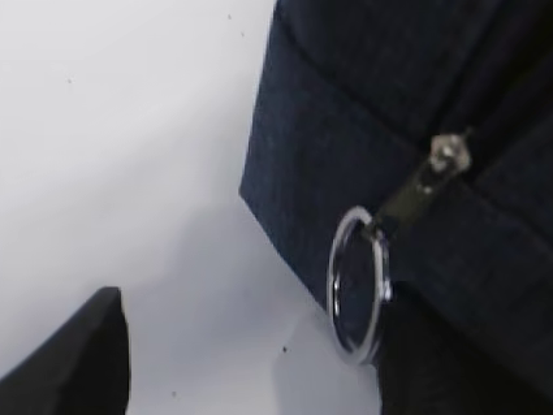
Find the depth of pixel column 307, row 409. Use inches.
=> 7.1
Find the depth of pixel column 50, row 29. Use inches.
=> 11.5
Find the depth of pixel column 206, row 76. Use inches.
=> 10.6
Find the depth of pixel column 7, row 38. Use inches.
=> 11.4
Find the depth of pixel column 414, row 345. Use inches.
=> 3.8
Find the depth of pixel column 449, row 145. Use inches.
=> 4.3
